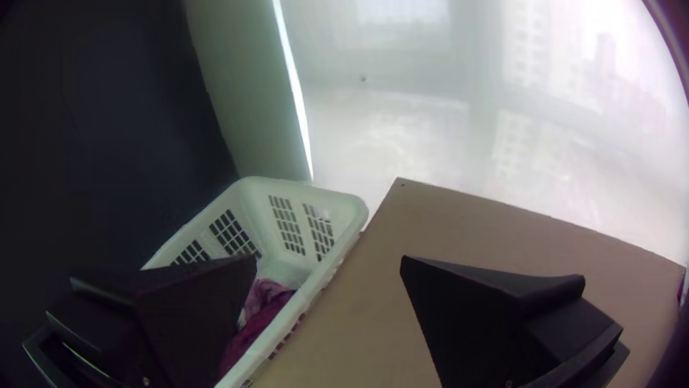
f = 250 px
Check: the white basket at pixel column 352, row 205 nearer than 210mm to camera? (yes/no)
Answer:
No.
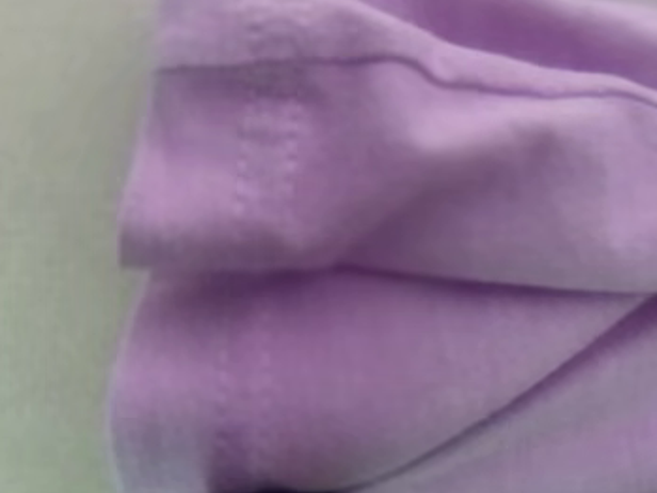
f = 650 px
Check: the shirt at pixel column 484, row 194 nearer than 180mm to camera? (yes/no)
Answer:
Yes.
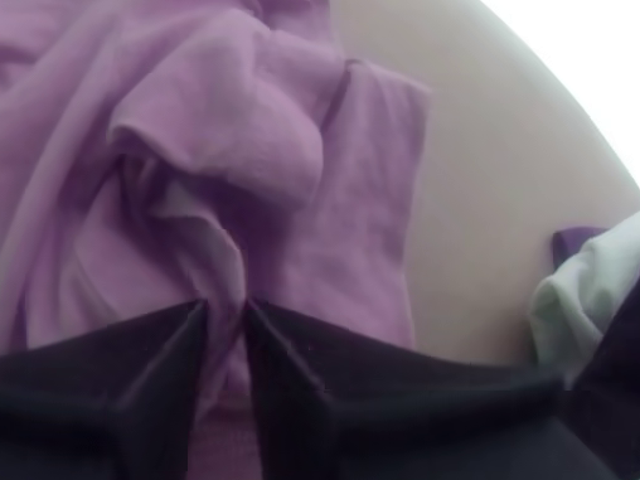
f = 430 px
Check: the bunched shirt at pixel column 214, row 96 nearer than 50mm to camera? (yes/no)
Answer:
No.
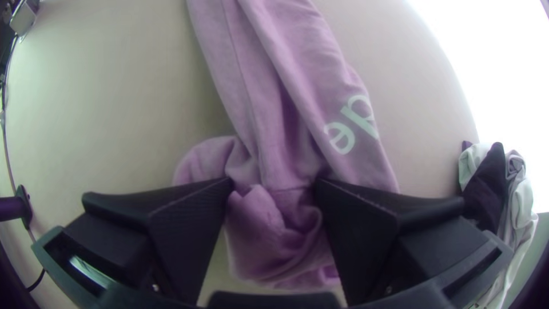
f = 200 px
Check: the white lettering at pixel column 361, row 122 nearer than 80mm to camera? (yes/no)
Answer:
No.
